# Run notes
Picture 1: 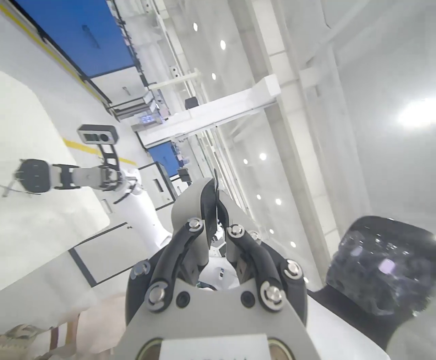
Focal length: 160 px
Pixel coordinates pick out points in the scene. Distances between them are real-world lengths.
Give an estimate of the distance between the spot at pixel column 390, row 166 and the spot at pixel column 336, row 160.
~2.6 feet
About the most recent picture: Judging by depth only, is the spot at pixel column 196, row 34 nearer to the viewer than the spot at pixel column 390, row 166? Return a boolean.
false
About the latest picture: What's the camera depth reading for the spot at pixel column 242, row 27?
~10.6 feet
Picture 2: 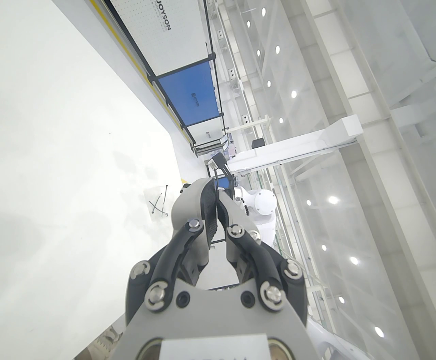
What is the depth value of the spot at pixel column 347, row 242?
~11.0 feet
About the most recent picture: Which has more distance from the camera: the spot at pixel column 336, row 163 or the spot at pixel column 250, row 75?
the spot at pixel column 250, row 75
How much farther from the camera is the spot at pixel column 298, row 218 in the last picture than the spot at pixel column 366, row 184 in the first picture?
7.1 feet
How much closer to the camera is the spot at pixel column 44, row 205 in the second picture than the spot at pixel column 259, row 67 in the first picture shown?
10.5 feet
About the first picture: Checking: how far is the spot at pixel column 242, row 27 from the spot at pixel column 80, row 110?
~11.8 feet
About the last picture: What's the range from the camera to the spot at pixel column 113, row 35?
~5.4 feet
